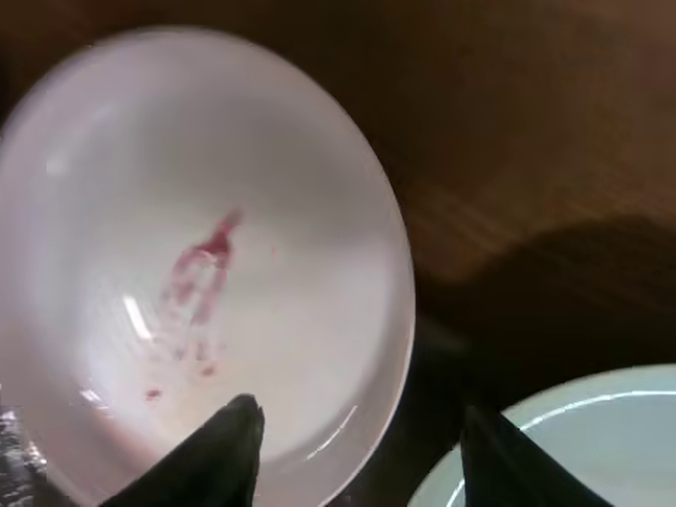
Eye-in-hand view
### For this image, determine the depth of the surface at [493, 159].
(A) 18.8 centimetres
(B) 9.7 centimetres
A

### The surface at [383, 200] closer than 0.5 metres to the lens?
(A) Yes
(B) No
A

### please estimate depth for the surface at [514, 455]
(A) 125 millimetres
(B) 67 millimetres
B

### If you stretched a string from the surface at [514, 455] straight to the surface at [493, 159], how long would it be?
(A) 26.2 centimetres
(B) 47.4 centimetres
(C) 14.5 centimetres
C

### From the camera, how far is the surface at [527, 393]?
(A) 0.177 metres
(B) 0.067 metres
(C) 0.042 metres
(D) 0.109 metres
A

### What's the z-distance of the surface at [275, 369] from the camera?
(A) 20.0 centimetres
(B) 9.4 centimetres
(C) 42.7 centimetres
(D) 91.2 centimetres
A

